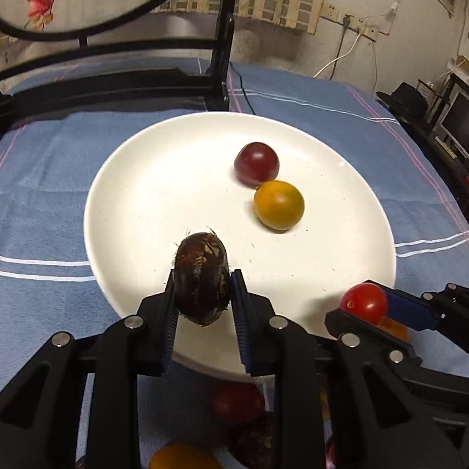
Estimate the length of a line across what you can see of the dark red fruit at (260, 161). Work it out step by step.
Real span ~ 4.0 cm
Endpoints: (235, 172), (277, 155)
Apparent span = sqrt((277 - 235)**2 + (172 - 155)**2) = 45 px
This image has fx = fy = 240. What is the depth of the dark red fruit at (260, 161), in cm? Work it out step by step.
Distance from the camera = focal length * real span / apparent span = 240 * 4.0 / 45 = 21.3 cm
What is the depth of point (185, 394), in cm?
11.7
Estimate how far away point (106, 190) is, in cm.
17.4
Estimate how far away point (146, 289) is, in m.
0.146
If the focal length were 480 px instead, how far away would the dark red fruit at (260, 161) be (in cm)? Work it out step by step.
Distance from the camera = focal length * real span / apparent span = 480 * 4.0 / 45 = 42.7 cm
